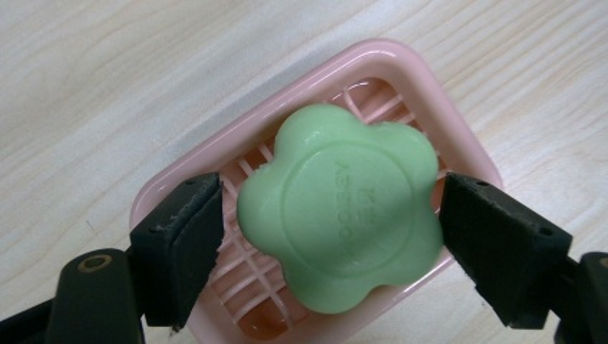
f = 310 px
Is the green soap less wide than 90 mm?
yes

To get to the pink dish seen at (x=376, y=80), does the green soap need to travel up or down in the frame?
up

